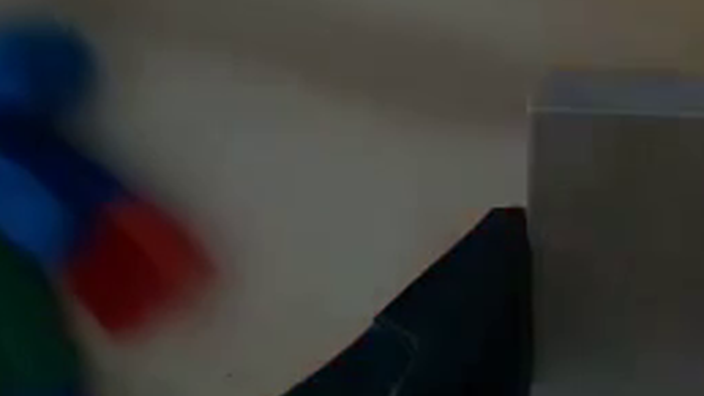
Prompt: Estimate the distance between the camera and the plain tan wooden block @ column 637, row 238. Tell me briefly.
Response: 3.6 inches.

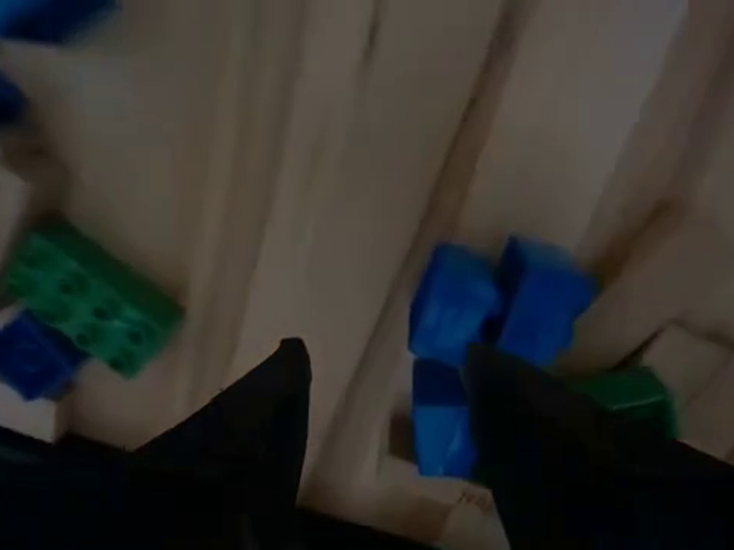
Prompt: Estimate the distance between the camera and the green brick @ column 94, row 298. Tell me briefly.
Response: 7.5 inches.

